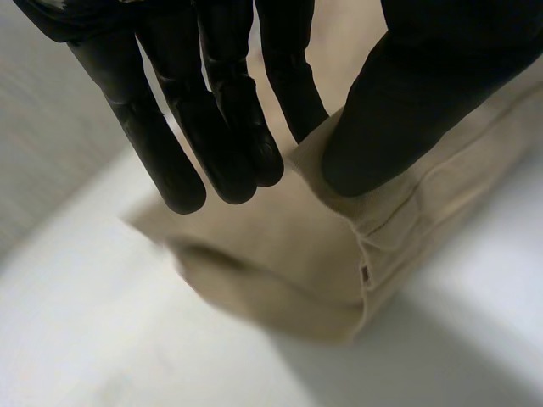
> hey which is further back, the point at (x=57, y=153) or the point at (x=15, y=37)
The point at (x=57, y=153).
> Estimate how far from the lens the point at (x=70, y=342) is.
29.5 centimeters.
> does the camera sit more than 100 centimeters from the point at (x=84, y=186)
No.
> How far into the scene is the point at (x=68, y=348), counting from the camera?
29.2 centimeters.
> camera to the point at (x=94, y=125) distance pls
68.7 centimeters.
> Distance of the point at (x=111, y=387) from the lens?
23.1 centimeters.
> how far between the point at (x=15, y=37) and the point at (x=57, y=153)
21.0 centimeters.
